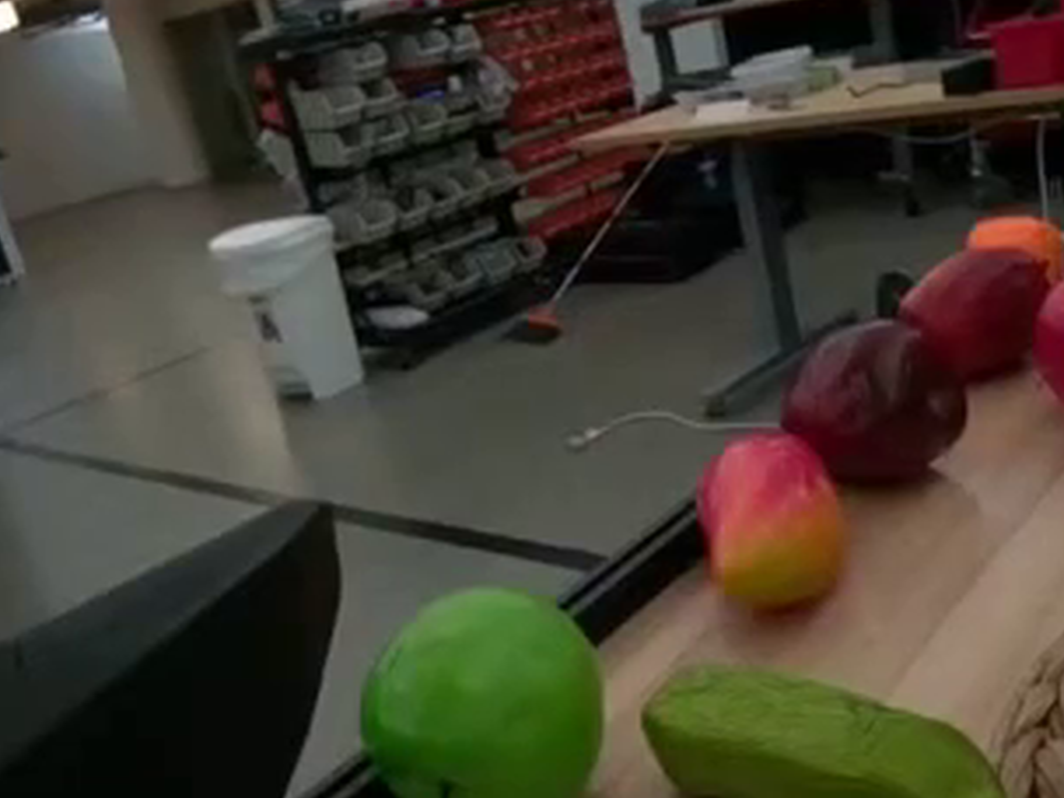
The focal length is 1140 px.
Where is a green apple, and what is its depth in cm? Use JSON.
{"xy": [481, 701], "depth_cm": 36.1}
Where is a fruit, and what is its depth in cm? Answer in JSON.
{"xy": [862, 775], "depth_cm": 32.7}
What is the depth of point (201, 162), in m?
5.851
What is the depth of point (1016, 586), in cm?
46.2
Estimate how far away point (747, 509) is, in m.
0.485
